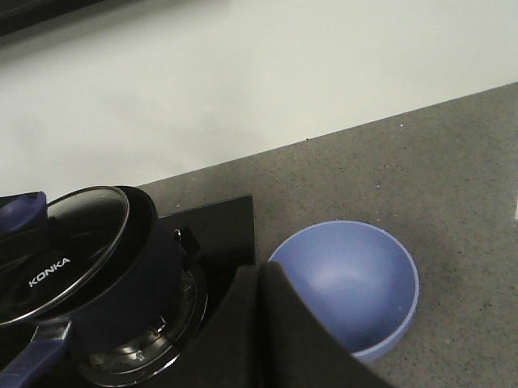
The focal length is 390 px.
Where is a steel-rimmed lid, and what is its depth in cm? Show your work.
Position in the image: (49, 260)
Endpoints: (41, 227), (80, 286)
Span in pixels = √((80 − 41)² + (286 − 227)²) = 71 px
Real span ≈ 6.7 cm
Depth = focal length × real span ÷ span in pixels = 390 × 6.7 ÷ 71 = 36.8 cm
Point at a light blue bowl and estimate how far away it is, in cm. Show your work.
Position in the image: (354, 276)
Endpoints: (312, 226), (403, 333)
Span in pixels = √((403 − 312)² + (333 − 226)²) = 140 px
Real span ≈ 14.4 cm
Depth = focal length × real span ÷ span in pixels = 390 × 14.4 ÷ 140 = 40.1 cm
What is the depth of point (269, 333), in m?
0.084
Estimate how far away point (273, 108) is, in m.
0.621
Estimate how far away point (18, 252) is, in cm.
34.8
